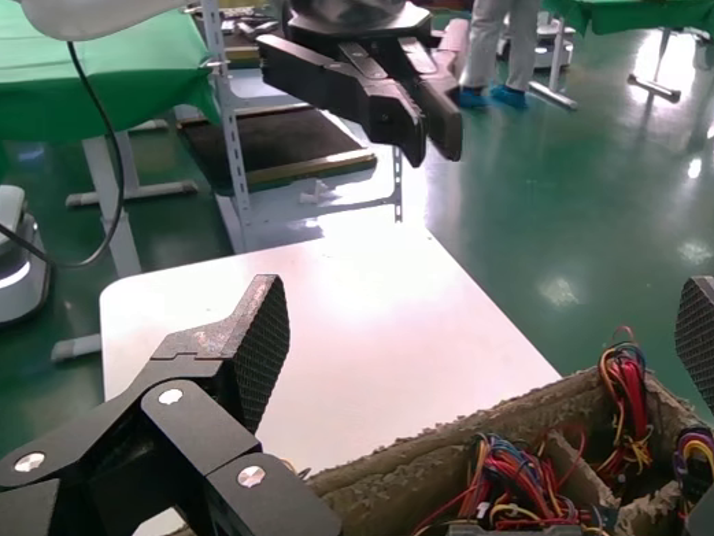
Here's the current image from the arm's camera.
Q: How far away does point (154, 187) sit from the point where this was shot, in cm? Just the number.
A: 283.0
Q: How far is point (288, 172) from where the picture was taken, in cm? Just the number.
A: 189.7
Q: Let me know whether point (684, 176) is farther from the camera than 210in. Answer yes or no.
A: no
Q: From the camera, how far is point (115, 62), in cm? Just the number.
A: 148.0
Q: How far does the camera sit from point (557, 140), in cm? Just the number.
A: 308.9
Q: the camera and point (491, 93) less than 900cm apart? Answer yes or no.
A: yes
